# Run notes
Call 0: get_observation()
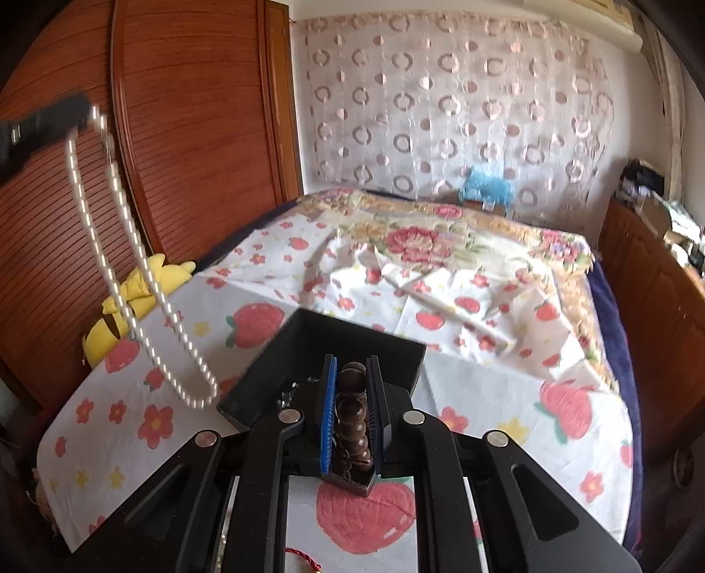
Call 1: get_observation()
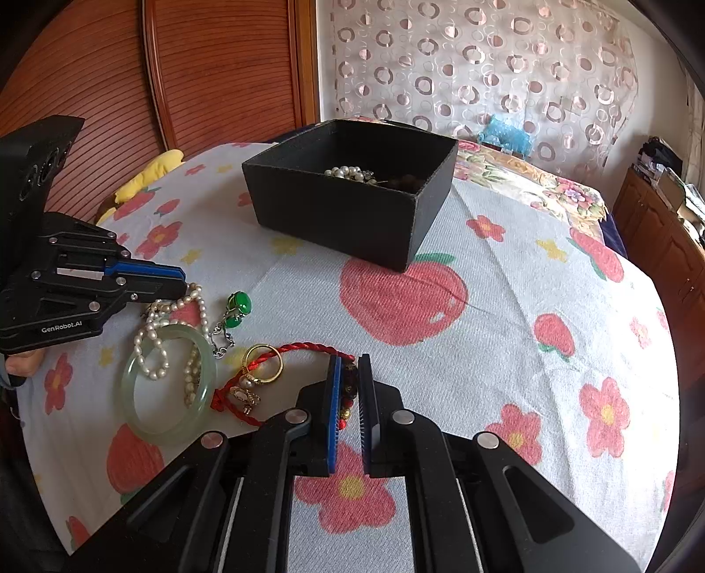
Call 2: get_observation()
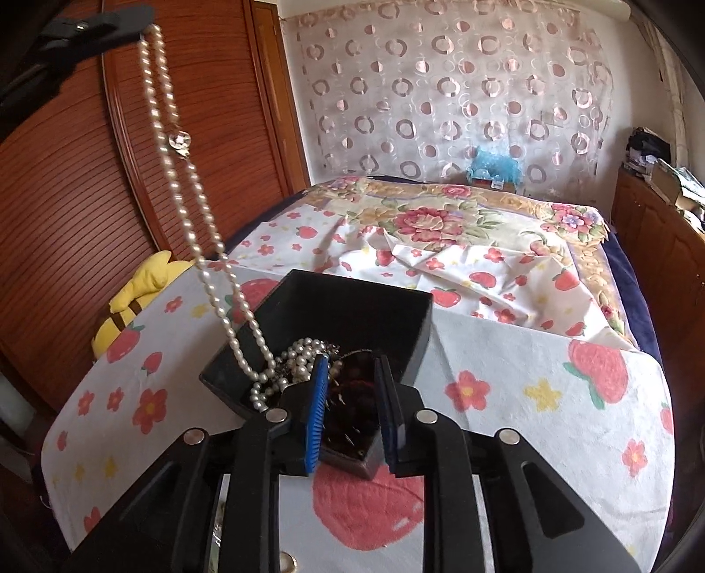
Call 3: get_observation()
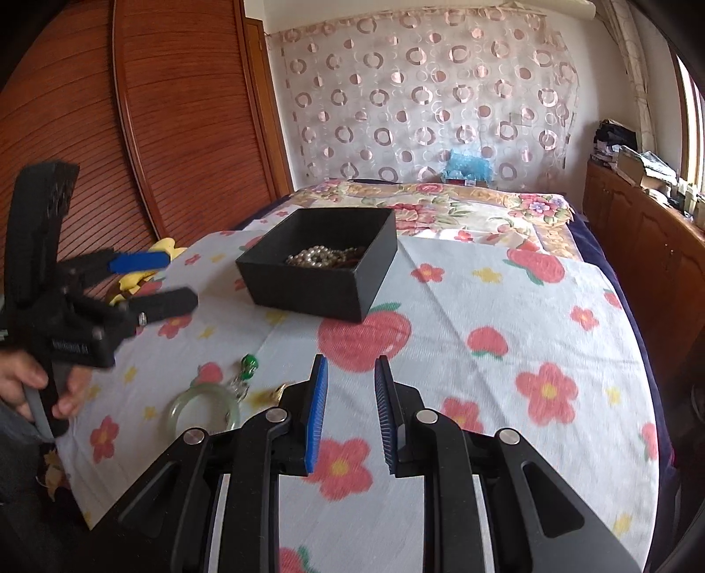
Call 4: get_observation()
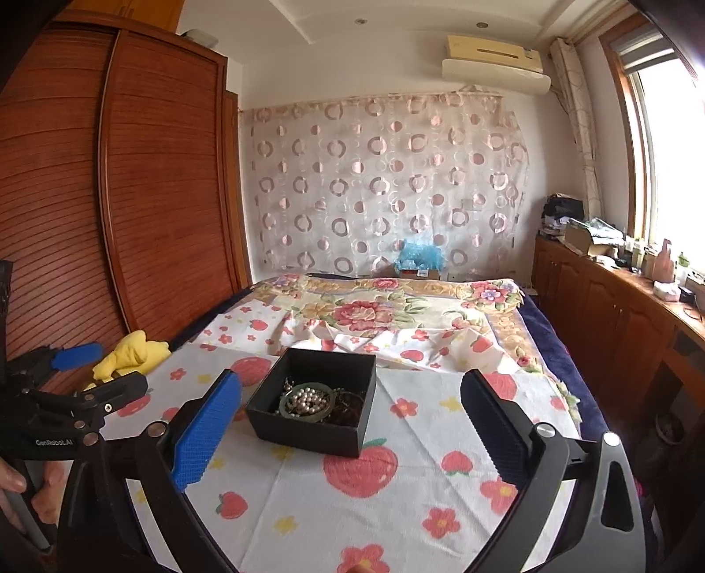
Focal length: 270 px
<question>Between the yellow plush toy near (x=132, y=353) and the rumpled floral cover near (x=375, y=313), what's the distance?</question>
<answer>~971 mm</answer>
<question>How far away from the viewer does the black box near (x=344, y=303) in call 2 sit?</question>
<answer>~226 mm</answer>
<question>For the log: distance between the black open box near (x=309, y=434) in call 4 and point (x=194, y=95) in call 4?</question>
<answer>~1430 mm</answer>
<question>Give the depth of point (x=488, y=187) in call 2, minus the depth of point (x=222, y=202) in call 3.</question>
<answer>391 mm</answer>
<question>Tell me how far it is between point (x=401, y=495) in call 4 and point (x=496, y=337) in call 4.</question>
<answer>~891 mm</answer>
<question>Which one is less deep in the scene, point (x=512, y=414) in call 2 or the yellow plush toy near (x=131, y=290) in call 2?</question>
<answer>point (x=512, y=414) in call 2</answer>
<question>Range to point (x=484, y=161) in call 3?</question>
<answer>~1621 mm</answer>
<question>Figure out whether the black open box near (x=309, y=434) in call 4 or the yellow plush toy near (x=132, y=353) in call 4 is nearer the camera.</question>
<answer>the black open box</answer>
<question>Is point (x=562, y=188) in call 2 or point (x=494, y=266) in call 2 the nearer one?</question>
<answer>point (x=494, y=266) in call 2</answer>
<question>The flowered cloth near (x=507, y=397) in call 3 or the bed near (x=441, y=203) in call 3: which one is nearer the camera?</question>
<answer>the flowered cloth</answer>
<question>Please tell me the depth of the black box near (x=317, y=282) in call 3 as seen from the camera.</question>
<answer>~223 mm</answer>
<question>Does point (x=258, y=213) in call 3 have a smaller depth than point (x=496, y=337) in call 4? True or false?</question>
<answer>false</answer>
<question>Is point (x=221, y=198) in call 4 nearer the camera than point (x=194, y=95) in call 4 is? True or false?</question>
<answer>false</answer>
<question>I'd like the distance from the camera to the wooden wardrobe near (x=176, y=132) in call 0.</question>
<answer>~663 mm</answer>
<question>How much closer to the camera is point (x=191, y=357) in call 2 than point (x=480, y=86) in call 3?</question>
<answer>1046 mm</answer>
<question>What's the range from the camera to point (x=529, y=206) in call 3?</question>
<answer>~1016 mm</answer>
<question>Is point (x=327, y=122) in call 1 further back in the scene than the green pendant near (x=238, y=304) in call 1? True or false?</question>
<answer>true</answer>
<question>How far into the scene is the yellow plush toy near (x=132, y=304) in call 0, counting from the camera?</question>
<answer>~507 mm</answer>
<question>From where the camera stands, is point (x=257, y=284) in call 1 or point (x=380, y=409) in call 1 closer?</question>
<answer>point (x=380, y=409) in call 1</answer>
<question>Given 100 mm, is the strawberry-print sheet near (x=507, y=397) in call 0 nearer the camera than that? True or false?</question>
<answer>false</answer>
